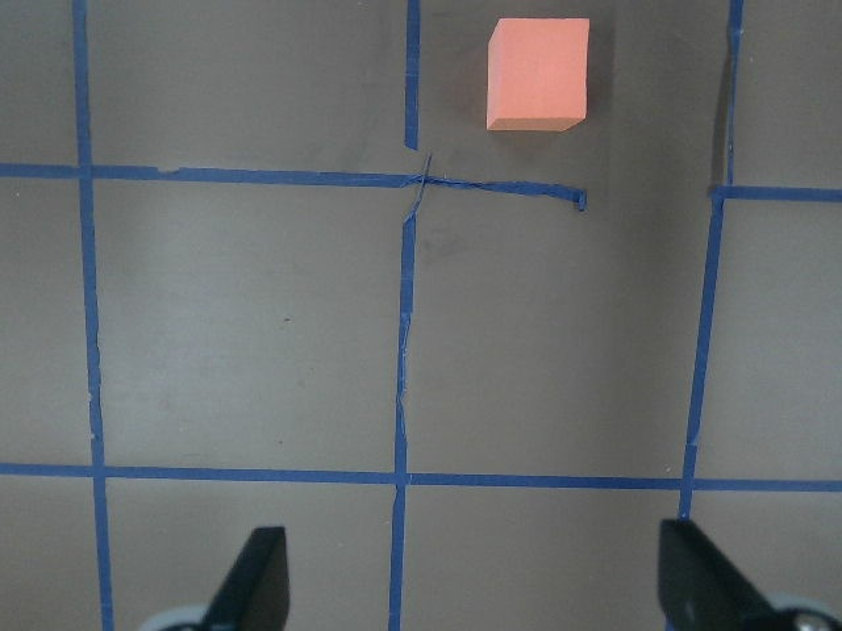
If the gripper moves 41 centimeters in the direction it points, is it still short of the orange block @ (x=536, y=55), or not?
Nope.
How much should the claw move across and up or down to aim at the orange block @ (x=536, y=55)? [centimeters] Use a full sentence.
The end effector points straight at the orange block @ (x=536, y=55) after shifting 5.9 centimeters right and 20.3 centimeters up.
